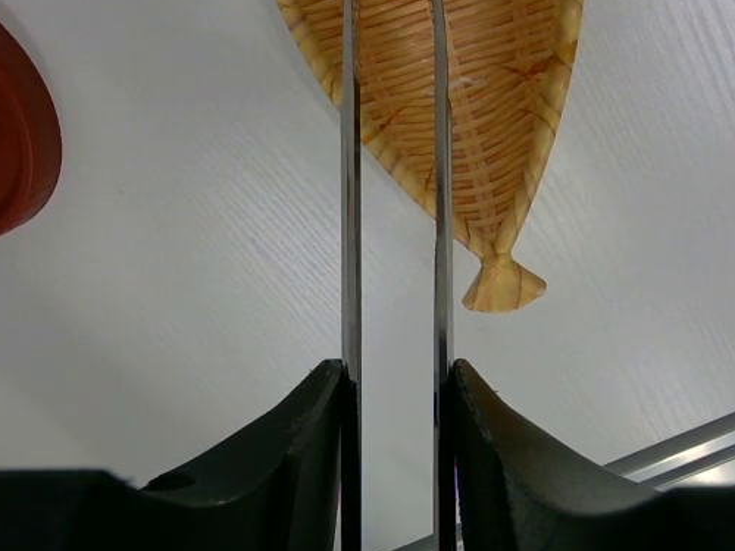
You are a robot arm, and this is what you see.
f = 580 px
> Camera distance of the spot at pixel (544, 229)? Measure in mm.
258mm.
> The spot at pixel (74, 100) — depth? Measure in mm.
258mm.
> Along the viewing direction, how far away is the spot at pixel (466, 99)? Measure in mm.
225mm.
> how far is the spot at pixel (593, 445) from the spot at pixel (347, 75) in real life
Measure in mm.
235mm.
